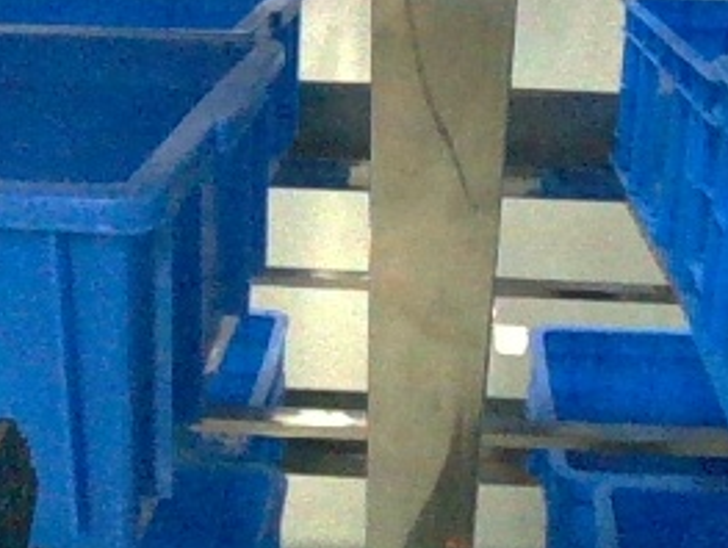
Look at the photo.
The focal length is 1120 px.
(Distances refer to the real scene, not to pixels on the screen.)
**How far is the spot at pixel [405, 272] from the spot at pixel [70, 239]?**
About 17 cm

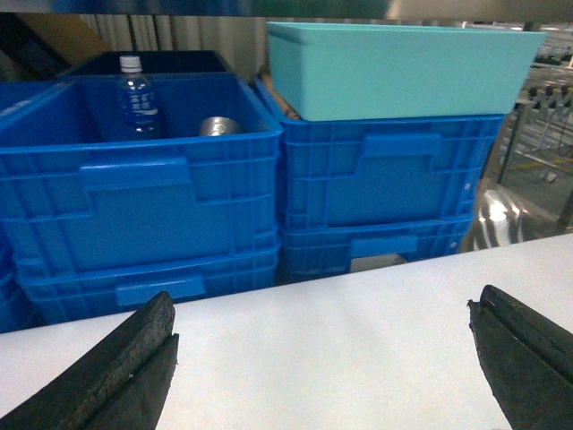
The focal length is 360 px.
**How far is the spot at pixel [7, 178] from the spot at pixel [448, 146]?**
About 52 cm

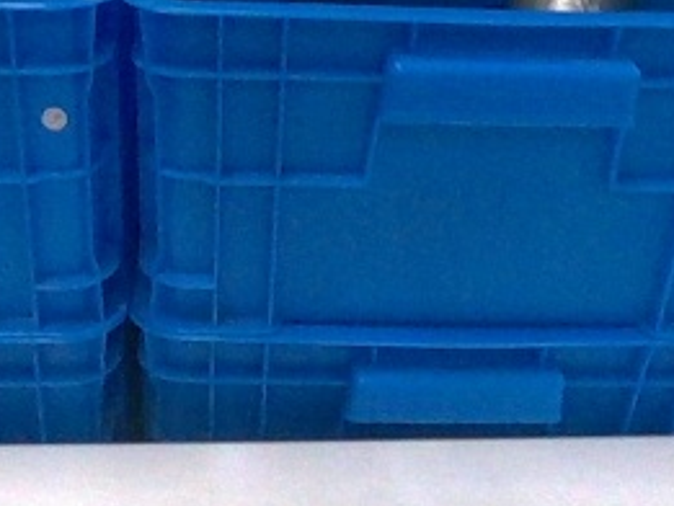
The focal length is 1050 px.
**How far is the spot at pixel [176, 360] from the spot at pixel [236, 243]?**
About 7 cm

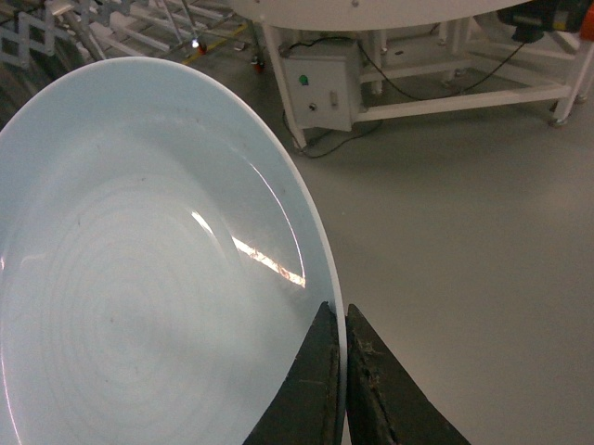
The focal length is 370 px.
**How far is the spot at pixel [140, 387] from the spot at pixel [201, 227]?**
About 6 cm

